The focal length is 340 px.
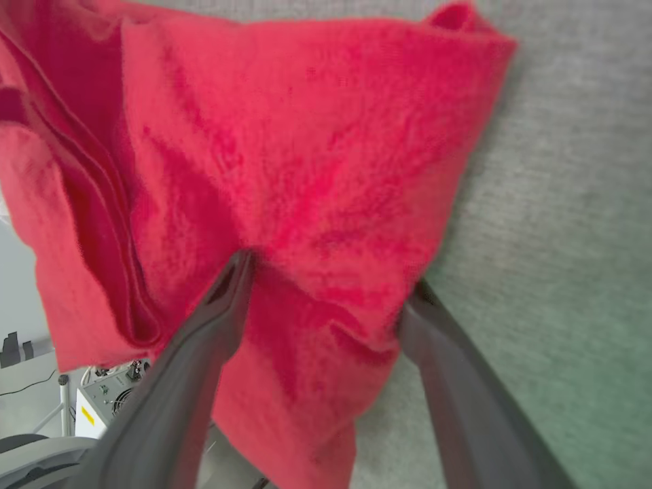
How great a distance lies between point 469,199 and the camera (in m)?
0.077

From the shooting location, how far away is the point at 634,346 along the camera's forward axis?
0.067m

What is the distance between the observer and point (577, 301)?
0.233ft

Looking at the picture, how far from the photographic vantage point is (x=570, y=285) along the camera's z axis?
2.79 inches

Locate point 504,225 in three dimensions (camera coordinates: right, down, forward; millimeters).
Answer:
(40, -4, 75)

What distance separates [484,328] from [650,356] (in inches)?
1.25

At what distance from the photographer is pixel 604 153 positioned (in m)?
0.063

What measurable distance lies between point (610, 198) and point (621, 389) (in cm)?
4.1

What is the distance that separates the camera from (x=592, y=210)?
6.6 centimetres

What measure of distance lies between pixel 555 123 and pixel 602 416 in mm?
65

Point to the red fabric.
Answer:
(302, 149)

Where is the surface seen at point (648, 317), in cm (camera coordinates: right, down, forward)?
(6.4, 1.5, 6.5)

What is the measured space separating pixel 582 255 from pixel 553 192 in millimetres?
14

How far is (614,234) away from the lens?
0.214 ft

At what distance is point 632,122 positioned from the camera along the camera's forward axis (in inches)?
2.37
